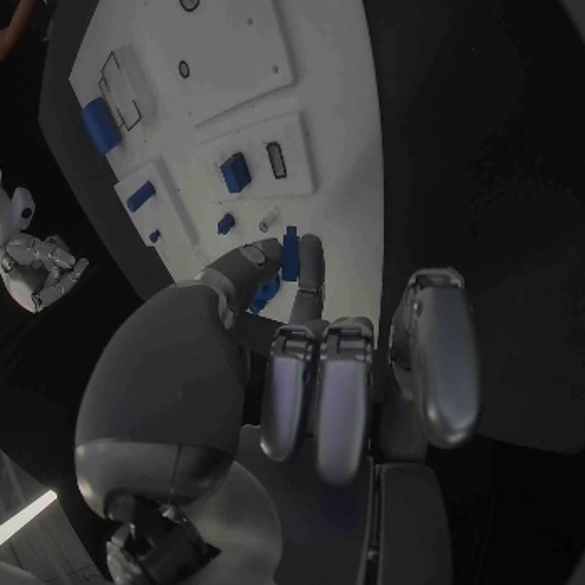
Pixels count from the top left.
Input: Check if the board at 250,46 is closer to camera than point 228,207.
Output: Yes
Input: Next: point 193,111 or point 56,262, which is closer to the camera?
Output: point 193,111
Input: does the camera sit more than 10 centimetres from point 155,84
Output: Yes
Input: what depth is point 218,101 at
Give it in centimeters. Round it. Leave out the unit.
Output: 15
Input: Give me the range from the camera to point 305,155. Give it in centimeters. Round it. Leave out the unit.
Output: 15
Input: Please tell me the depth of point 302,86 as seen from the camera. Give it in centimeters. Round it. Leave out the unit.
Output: 13
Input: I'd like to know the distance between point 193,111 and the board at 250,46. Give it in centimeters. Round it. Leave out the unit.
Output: 8
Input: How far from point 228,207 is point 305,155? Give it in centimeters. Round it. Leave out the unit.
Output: 11
